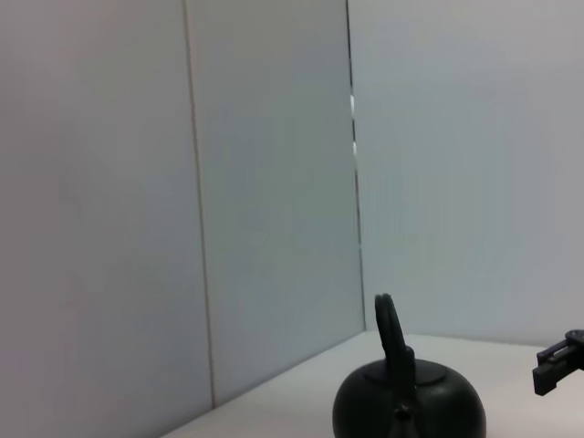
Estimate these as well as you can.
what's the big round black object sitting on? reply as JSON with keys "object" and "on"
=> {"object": "round black object", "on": "white tabletop"}
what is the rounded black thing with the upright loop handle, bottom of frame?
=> It looks like a black teapot or kettle.
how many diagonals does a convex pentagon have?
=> A convex pentagon has five diagonals.
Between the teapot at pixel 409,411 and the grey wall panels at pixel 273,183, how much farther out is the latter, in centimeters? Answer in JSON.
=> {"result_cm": 36.7}
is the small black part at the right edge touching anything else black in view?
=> No, there's a clear gap between it and the other black object.
